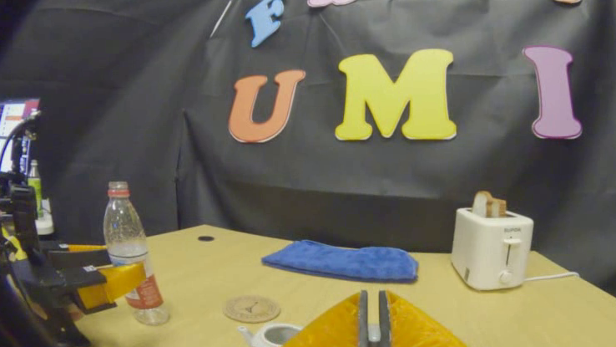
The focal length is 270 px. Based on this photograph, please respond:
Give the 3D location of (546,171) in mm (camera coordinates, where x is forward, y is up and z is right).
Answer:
(538, 20, 632)

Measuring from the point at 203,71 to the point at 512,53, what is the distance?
134.7cm

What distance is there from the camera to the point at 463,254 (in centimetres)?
52.1

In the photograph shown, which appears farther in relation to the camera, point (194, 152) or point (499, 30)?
point (194, 152)

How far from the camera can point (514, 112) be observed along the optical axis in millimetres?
582

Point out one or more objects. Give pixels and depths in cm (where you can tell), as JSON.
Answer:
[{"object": "teapot", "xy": [273, 337], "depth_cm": 24.1}, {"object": "bottle", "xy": [130, 253]}]

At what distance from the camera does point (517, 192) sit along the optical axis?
588 millimetres

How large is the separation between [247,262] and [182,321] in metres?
0.33

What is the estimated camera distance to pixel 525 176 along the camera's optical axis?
573 mm

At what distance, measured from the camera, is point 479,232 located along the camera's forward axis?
442mm

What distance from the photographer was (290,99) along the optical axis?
1.00 m

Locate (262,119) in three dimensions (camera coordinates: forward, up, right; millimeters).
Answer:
(1049, 239, -182)

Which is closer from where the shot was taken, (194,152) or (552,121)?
(552,121)

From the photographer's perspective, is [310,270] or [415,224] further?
[415,224]

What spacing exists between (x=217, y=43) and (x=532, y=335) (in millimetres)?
1670

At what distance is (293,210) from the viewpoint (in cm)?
95.6

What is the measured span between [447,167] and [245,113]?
31.51 inches

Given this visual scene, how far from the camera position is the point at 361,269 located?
56.3 cm
